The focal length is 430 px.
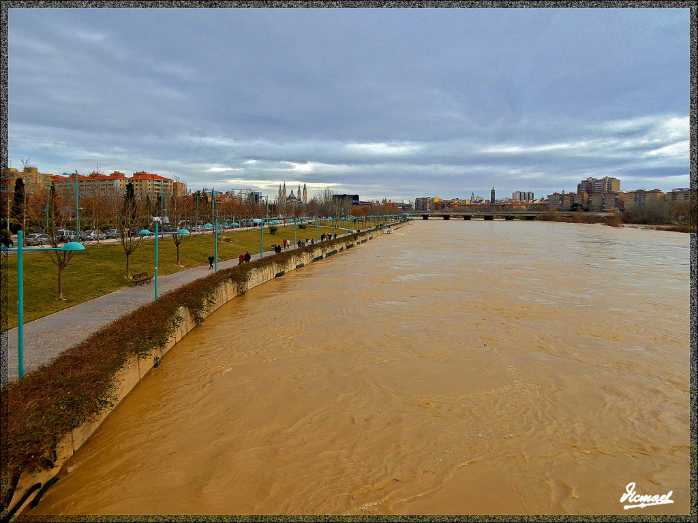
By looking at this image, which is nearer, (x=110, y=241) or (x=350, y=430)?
(x=350, y=430)

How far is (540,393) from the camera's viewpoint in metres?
9.65

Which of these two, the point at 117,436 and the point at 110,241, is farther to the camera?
the point at 110,241

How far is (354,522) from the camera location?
17.0 feet

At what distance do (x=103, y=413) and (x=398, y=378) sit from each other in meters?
6.27

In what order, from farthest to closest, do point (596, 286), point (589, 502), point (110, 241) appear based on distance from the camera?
point (110, 241) → point (596, 286) → point (589, 502)

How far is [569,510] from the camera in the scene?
595 cm

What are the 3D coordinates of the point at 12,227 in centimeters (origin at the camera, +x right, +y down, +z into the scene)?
(-2642, -265, 3359)

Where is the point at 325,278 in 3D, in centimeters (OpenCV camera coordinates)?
(-145, 107, 2638)

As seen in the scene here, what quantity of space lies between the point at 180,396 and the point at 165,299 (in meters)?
4.73

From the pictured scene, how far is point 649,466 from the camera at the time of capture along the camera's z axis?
23.1 feet

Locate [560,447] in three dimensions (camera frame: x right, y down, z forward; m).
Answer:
(3.73, 3.27, 7.54)

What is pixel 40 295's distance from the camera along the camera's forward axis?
51.2 ft

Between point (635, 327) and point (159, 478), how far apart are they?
15.7 metres

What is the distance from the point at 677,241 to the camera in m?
64.2

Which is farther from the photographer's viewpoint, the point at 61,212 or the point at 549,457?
the point at 61,212

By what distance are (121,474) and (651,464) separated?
8.56 m

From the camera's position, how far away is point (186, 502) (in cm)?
605

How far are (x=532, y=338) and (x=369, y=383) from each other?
20.9 feet

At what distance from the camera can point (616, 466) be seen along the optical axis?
23.0ft

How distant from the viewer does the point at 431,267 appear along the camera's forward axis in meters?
32.0

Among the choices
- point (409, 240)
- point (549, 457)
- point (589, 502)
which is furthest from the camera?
point (409, 240)

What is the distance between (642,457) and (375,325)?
917 centimetres
